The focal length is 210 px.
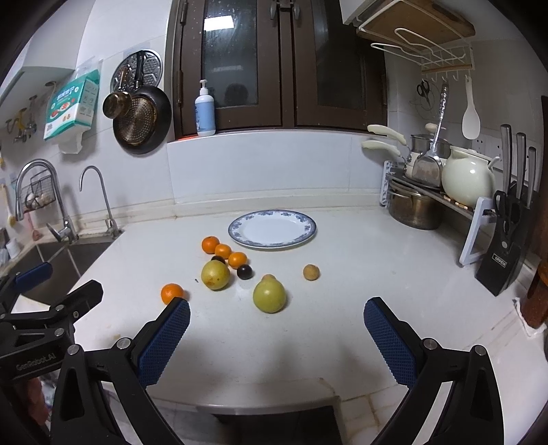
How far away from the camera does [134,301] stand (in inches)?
11.72

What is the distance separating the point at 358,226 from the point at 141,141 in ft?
2.226

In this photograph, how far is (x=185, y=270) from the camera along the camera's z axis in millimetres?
387

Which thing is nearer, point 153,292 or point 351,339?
point 351,339

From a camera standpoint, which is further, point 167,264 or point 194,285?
point 167,264

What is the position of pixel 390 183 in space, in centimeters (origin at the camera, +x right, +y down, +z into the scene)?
(35.2, -16.2, 57.7)

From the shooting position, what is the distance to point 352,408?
156 millimetres

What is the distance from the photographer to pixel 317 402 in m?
0.170

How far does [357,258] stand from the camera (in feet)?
1.350

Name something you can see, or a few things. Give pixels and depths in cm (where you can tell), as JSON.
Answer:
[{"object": "cream kettle", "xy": [468, 178]}, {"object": "knife block", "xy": [507, 260]}, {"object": "blue-rimmed white plate", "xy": [272, 228], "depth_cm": 53.8}, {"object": "lone orange", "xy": [172, 293]}]

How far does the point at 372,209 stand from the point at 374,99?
1.340 feet

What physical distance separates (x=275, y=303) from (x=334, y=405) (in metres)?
0.158

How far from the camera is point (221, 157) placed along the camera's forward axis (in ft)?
1.926

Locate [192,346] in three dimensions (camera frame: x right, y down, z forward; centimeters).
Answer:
(-11.2, 14.6, 23.4)

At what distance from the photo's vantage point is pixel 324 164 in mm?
625

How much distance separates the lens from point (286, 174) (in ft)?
2.073

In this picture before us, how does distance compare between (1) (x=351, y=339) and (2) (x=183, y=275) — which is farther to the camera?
(2) (x=183, y=275)

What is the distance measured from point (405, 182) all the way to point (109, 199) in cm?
99.4
